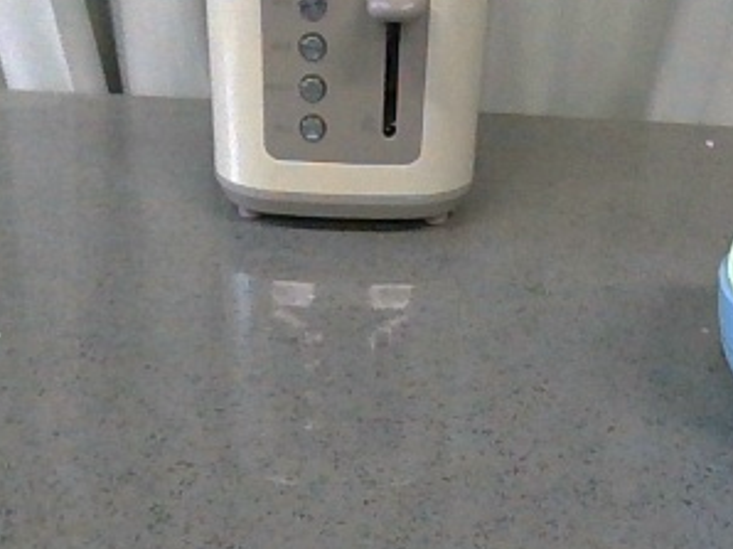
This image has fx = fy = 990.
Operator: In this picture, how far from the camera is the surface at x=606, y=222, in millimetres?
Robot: Roughly 610 millimetres.
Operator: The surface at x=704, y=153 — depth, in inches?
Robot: The surface at x=704, y=153 sits about 29 inches away.
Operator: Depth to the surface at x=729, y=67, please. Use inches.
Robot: The surface at x=729, y=67 sits about 30 inches away.
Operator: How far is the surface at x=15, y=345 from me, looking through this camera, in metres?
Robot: Close to 0.45 metres.
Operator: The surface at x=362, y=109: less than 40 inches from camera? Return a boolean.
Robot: True
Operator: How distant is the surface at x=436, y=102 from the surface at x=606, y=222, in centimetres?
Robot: Roughly 14 centimetres.
